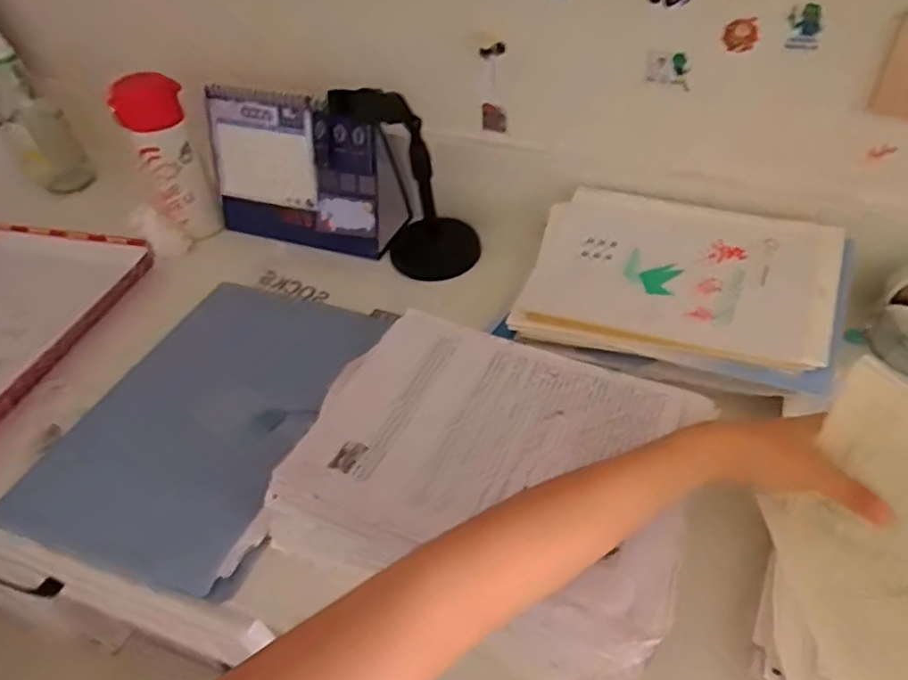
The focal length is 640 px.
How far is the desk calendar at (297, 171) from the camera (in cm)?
79.7
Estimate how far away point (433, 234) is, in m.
0.681
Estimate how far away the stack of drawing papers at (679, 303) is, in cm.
64.6
